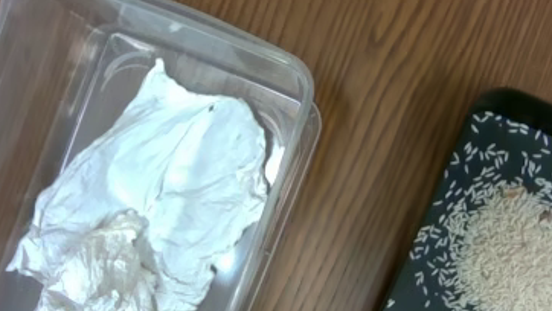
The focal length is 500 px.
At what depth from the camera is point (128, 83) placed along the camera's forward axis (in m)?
0.384

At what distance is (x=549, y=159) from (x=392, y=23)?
148 millimetres

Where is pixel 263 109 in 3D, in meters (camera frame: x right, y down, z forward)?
(-0.009, -0.034, 0.365)

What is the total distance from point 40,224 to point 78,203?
0.091 feet

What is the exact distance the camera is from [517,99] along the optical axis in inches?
12.68

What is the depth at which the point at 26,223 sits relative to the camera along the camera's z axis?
393 mm

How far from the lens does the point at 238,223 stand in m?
0.357

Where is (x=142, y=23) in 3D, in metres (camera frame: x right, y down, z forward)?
(-0.088, -0.087, 0.338)

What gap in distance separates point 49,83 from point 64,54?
0.95 inches

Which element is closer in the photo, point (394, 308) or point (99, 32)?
point (394, 308)

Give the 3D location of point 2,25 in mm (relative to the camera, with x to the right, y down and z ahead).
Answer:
(-156, -74, 295)

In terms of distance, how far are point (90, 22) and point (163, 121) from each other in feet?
0.302

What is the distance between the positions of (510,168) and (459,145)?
1.53 inches

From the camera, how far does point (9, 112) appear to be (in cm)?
33.1

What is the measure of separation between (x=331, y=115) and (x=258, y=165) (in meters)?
0.066

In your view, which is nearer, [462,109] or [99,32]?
[462,109]

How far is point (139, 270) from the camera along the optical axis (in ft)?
1.155

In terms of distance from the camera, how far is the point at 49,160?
0.393 metres

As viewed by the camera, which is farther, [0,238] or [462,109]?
[0,238]

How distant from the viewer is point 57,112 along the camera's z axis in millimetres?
387

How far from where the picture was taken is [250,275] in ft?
1.197
